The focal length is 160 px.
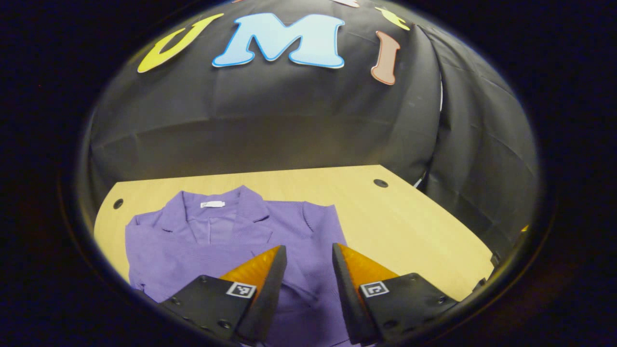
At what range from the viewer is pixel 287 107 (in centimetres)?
42.6

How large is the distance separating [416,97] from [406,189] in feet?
1.673

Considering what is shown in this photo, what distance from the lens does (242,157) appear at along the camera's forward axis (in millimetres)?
471

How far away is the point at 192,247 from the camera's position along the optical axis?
192 mm

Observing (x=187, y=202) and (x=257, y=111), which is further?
(x=257, y=111)

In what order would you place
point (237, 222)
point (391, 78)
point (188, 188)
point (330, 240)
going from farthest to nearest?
1. point (391, 78)
2. point (188, 188)
3. point (237, 222)
4. point (330, 240)

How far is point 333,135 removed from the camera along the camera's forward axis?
21.06 inches

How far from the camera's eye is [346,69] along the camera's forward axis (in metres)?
0.396

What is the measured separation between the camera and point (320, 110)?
18.29 inches

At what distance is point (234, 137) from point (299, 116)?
21.9cm

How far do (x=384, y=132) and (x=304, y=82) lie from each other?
1.364 ft

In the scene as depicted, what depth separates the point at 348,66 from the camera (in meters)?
0.391

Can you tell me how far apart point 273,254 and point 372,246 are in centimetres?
23.1

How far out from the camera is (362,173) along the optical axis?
1.915 ft

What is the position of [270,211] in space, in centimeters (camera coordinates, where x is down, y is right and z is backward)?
(8.6, -8.3, -32.5)

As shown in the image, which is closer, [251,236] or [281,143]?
[251,236]

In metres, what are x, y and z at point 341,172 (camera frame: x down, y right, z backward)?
(-0.018, 0.126, -0.568)

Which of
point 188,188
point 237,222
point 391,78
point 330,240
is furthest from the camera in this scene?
point 391,78

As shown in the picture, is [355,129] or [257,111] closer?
[257,111]

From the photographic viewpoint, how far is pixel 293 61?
33.8 cm

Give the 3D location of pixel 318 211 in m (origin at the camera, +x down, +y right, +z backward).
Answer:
(0.087, 0.023, -0.333)

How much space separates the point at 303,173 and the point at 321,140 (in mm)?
145

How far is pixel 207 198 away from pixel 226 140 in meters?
0.212
